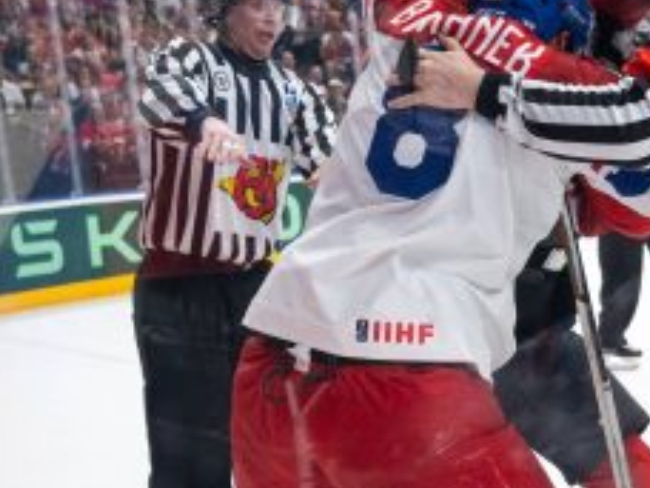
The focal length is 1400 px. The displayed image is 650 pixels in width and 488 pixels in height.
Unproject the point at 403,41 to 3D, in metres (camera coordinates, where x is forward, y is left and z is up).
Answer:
(1.33, -0.07, 0.19)

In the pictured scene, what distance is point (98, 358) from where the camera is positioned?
3306 mm

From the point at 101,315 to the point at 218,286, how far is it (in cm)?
148

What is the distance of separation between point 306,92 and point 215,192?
0.19 m

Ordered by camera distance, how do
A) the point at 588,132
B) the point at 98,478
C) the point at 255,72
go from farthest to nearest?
the point at 98,478, the point at 255,72, the point at 588,132

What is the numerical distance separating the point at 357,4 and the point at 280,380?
0.37m

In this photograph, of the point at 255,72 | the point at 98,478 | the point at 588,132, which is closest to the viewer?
the point at 588,132

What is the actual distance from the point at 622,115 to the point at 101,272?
1708 millimetres

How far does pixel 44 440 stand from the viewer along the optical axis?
2.68 m

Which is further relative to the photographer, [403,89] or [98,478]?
[98,478]

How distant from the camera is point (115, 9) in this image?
1484 millimetres

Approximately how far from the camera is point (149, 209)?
2.04m

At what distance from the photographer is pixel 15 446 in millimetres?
2503

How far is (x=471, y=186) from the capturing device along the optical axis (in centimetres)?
130

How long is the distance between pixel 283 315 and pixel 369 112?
210 mm

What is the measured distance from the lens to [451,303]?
4.24ft

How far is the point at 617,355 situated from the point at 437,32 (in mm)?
778

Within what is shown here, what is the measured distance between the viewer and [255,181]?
6.72ft

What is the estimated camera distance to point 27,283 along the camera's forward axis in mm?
3401

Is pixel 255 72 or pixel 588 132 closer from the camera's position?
pixel 588 132

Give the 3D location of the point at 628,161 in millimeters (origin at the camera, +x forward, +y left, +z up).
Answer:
(1237, -269, 73)

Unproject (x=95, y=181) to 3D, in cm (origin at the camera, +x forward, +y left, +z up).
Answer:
(260, 42, 11)
